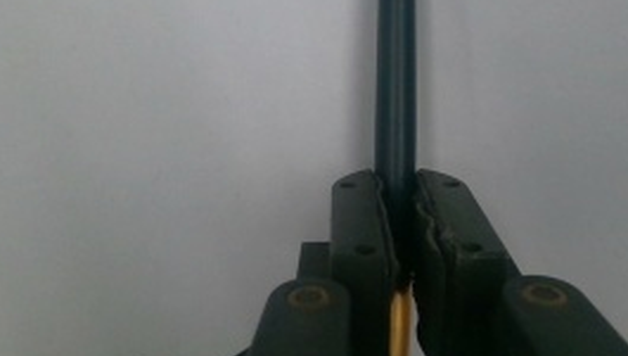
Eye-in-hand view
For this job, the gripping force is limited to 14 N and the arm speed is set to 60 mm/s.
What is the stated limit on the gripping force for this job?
14 N
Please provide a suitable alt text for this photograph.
A black two-jaw gripper clasps a thin dark rod against a plain grey background.
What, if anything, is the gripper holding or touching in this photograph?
The gripper is holding a slender dark rod, possibly a pen, with a golden-orange section between the jaws.
Estimate the true distance between the surface at (69, 174) and the pen @ (394, 39). (Unit: inches) Leave out the unit.
3.1
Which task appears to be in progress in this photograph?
Gripping a slender, pen-like object
What depth does the camera see the pen @ (394, 39) at? (Unit: inches) Leave out the unit.
3.7
